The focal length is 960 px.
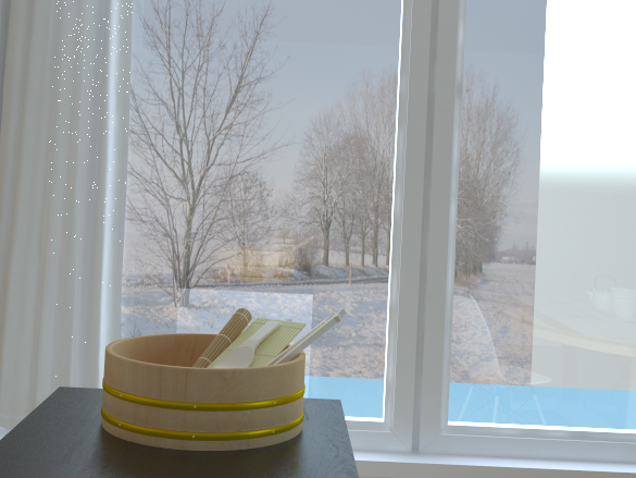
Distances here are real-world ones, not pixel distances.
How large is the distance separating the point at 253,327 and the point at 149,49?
4.78 feet

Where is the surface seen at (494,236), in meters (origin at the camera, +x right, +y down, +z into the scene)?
(0.58, -0.01, 3.22)

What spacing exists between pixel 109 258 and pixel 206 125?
537 millimetres

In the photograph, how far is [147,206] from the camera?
3175mm

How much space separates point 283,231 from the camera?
10.5 ft

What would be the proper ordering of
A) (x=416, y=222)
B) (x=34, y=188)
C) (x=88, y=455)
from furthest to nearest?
(x=416, y=222), (x=34, y=188), (x=88, y=455)

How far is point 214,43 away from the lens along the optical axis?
3147mm

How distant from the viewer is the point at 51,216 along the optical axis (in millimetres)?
2965

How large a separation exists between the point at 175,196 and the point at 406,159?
0.77 m

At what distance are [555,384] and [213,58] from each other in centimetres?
156

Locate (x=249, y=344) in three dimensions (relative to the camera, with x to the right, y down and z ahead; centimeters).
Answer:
(-14, 21, 191)

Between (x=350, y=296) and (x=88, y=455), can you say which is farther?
(x=350, y=296)

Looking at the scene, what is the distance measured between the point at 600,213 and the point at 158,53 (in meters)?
1.56

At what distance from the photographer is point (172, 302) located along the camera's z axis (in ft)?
10.5

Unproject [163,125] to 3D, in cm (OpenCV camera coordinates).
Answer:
(-51, -37, 316)

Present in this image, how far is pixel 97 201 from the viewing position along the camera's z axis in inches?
118

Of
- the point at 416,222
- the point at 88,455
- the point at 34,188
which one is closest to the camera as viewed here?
the point at 88,455

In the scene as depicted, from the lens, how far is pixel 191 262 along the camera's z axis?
3.19 metres

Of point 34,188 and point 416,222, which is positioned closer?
point 34,188

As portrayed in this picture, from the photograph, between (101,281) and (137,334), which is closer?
(101,281)

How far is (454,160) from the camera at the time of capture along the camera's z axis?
3.18 metres

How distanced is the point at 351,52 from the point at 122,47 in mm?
751

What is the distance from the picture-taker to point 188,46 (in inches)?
124
